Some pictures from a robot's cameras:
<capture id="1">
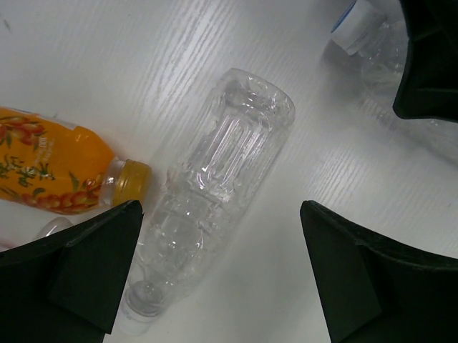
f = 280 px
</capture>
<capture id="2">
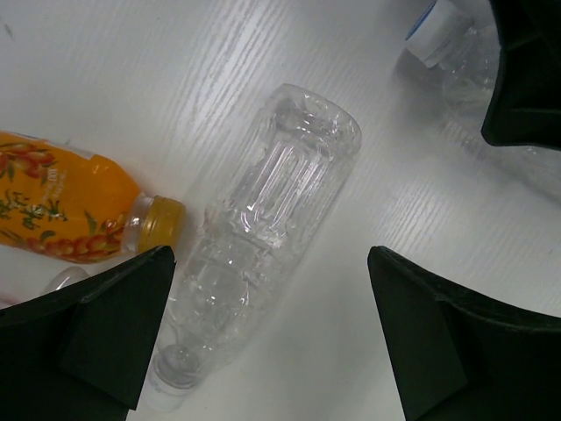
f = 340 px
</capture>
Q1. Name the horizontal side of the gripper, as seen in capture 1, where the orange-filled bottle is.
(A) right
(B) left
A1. B

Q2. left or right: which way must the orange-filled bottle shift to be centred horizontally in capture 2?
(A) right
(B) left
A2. A

